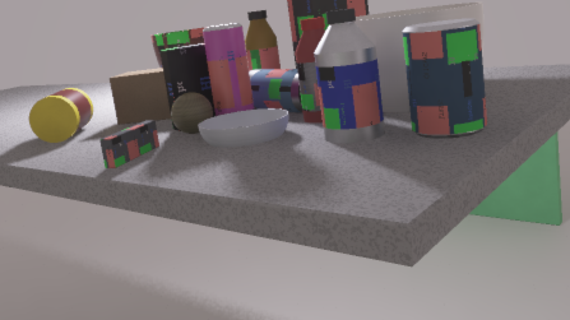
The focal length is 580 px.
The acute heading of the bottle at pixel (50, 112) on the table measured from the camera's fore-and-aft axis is 3°.
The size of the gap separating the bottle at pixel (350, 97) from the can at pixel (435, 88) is 29 mm.
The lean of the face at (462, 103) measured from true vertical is 0°.
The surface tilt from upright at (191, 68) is 0°.
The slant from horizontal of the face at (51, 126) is 90°.
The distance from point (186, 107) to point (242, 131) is 123 mm.
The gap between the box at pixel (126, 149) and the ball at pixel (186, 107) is 38 mm.
